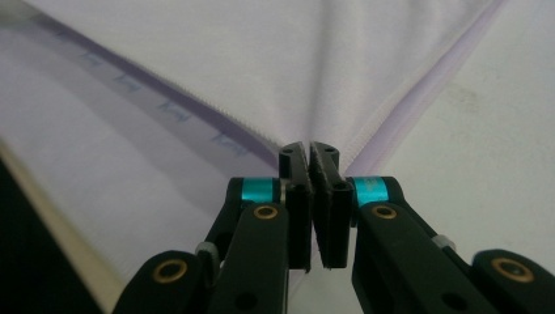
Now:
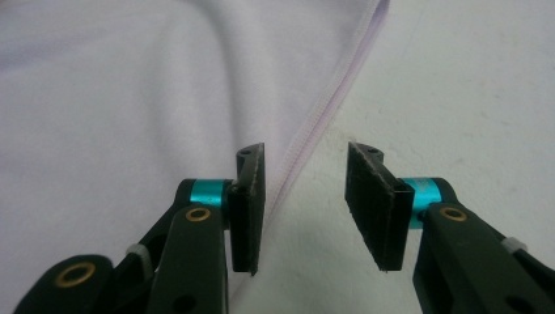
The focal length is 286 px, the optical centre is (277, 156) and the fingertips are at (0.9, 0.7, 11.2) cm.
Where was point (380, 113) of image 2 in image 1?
[498, 78]
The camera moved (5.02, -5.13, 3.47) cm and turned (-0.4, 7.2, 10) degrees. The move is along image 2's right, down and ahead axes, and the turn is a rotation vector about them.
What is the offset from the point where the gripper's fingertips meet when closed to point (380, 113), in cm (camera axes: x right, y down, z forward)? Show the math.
Match in image 1: (498, 78)
Lens distortion: small
Without the rotation = (498, 78) rotated by (0.4, -7.2, -10) degrees = (431, 51)
Shift in y = 51 - 113 = -62 px
Pixels from centre = 51 - 156 = -105 px
Depth = (focal length * move down - pixels from centre * move ahead) / shift = (286 * (-5.13) - (-105) * 3.47) / (-62) = (-1467.18 - (-364.35)) / (-62) = -1102.83 / (-62) = 17.8 cm
Right of the camera = (x - centre x) * depth / focal length = (380 - 277) * 17.8 / 286 = 6.4 cm
Down from the camera = (y - centre y) * depth / focal length = (113 - 156) * 17.8 / 286 = -2.7 cm
Offset = (right, down, depth) - fingertips = (6.4, -2.7, 17.8) - (0.9, 0.7, 11.2) = (5.5, -3.4, 6.6) cm
Between the fingers? no
